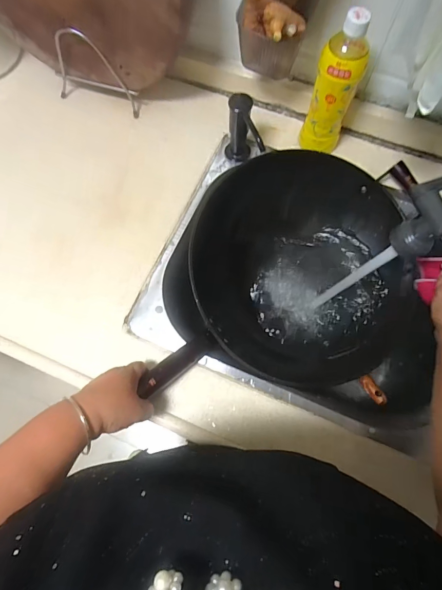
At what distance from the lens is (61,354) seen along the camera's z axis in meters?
0.51

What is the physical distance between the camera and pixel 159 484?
22.7cm

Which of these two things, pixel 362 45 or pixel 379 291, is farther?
pixel 379 291

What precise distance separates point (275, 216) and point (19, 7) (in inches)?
21.12

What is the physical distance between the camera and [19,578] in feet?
0.60

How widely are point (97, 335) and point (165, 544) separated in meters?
0.36

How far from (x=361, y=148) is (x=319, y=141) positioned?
0.09 metres

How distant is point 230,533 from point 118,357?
0.34 meters

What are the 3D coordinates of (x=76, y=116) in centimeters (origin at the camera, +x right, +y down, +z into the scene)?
(-27.7, -34.1, 67.7)

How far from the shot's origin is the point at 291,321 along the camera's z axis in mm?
619

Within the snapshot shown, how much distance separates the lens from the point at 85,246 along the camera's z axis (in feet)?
1.87

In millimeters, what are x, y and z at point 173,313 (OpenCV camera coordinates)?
(-73, 28, 542)

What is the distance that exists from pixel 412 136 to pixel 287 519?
659 millimetres

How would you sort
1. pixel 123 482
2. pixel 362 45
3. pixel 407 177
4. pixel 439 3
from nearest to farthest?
1. pixel 123 482
2. pixel 439 3
3. pixel 362 45
4. pixel 407 177

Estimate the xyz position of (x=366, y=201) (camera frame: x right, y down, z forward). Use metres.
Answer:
(0.254, -0.163, 0.617)

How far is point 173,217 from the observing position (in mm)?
591

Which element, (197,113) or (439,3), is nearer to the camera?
(439,3)

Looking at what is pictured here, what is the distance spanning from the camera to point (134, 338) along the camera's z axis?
52.4cm

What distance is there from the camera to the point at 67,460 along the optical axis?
35.0 cm

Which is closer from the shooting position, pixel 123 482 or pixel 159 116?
pixel 123 482

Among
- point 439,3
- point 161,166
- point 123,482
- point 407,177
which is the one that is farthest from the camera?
point 161,166

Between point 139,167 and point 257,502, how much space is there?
0.57 metres

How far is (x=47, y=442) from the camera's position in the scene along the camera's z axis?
34.5cm
